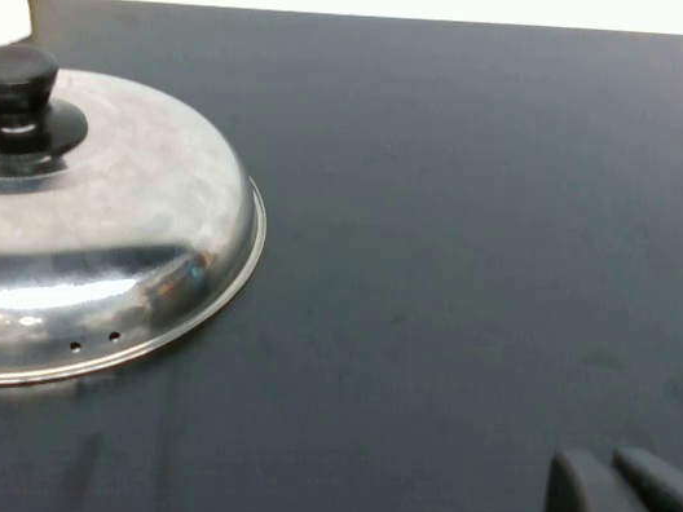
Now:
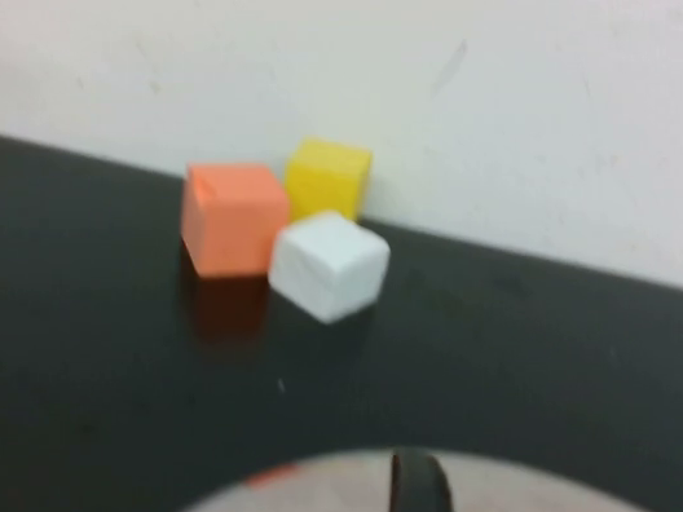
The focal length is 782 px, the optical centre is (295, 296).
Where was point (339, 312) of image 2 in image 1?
[4, 42]
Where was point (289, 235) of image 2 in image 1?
out of view
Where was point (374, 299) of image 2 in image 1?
[29, 34]
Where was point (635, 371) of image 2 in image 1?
[190, 50]
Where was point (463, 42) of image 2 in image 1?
out of view
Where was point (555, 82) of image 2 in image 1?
out of view
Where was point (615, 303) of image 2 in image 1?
[194, 19]
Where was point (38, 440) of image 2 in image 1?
out of view
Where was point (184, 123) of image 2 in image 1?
out of view
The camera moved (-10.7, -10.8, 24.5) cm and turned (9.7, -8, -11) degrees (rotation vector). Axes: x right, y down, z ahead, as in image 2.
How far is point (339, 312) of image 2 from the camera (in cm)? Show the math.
In image 1: (4, 42)
Lens distortion: small
Without the rotation = (4, 42) rotated by (-9.7, 8, 11) degrees = (169, 152)
Shift in x = 169 − 339 = -170 px
Pixels from centre = 169 − 295 = -126 px
Depth = (focal length × move right − pixels from centre × move ahead) ÷ shift = (782 × (-10.7) − (-126) × 24.5) ÷ (-170) = (-8367.4 − (-3087)) ÷ (-170) = -5280.4 ÷ (-170) = 31.1 cm
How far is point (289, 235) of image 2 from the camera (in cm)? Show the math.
In image 1: out of view, so can't triangulate
Depth by eye ≈ 31.6 cm
